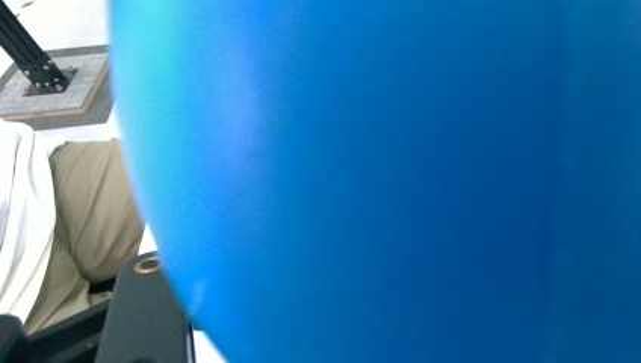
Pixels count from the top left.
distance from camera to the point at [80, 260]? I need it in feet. 1.2 ft.
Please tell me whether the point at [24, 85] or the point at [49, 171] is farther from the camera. The point at [24, 85].
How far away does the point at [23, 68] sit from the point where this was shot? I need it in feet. 4.7 ft.
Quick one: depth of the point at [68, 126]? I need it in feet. 4.2 ft.
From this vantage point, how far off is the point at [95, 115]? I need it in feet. 4.3 ft.
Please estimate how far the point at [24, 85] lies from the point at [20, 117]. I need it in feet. 0.8 ft.
